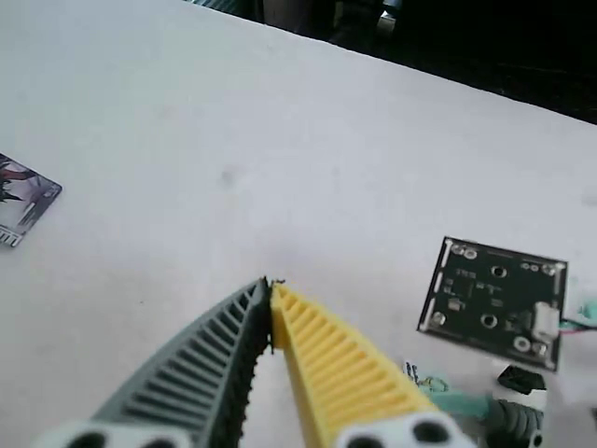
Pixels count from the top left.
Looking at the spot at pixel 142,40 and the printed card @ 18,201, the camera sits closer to the printed card @ 18,201.
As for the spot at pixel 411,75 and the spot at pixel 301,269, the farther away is the spot at pixel 411,75.
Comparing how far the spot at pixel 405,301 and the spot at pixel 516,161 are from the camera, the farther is the spot at pixel 516,161.
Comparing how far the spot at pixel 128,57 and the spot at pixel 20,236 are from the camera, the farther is the spot at pixel 128,57.
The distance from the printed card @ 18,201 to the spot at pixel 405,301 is 25 cm.
